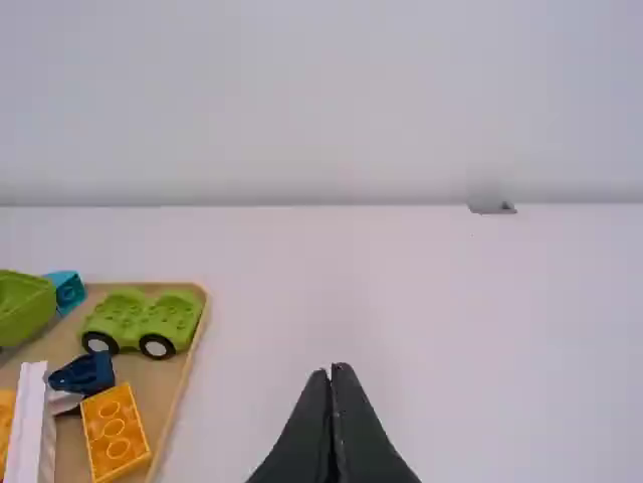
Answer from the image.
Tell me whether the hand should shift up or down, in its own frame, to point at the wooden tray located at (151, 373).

down

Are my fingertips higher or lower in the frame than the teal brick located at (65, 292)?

lower

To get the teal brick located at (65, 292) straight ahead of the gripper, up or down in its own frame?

down

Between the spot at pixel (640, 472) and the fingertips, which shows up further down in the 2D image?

the spot at pixel (640, 472)

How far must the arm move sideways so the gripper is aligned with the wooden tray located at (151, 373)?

left: 14.5 centimeters

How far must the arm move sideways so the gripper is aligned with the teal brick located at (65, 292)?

left: 25.0 centimeters

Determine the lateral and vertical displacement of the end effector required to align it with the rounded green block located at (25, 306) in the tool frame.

left: 25.0 centimeters; down: 11.3 centimeters

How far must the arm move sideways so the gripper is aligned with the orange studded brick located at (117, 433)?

left: 13.7 centimeters

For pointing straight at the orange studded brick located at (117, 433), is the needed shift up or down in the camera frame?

down

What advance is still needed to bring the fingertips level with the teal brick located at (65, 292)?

24.0 centimeters

